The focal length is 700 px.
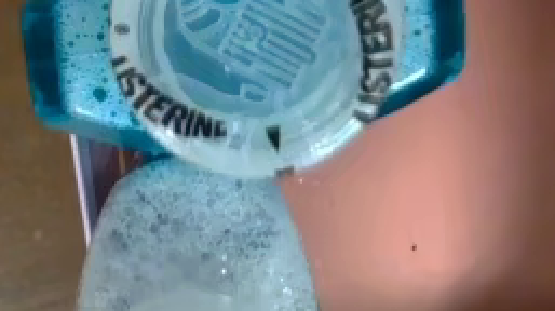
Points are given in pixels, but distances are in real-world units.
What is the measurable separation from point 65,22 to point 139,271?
0.044 metres

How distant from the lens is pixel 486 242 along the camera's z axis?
266 millimetres

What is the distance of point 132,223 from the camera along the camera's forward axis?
0.125m

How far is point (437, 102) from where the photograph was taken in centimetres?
25.7

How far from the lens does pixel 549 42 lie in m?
0.257

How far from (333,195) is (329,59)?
185 millimetres

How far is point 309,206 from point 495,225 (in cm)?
6.8

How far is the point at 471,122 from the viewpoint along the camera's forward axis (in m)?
0.259

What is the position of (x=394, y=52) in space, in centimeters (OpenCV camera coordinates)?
(1.2, -1.1, 7.8)

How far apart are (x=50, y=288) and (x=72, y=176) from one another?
0.146 ft

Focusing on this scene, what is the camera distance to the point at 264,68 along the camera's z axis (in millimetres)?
77

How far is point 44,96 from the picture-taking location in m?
0.119

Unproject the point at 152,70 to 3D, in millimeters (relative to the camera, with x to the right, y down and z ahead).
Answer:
(-14, -9, 76)

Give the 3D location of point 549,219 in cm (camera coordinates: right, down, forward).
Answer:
(9.8, 2.4, 26.6)

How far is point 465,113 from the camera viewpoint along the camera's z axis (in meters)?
0.258

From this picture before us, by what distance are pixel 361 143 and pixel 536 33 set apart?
0.069 metres

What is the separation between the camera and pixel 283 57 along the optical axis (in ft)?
0.253
